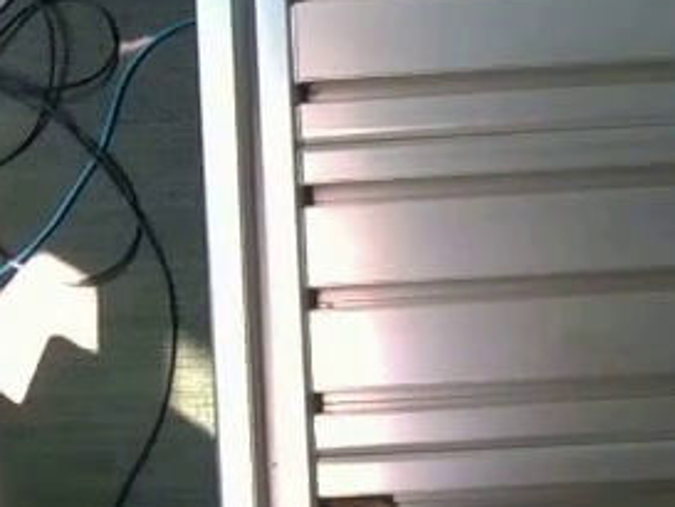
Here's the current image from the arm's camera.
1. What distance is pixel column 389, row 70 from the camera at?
0.387 metres.
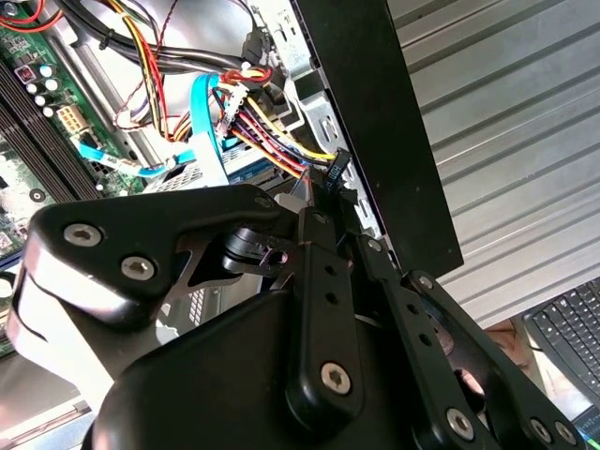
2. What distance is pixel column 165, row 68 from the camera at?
0.261 metres.
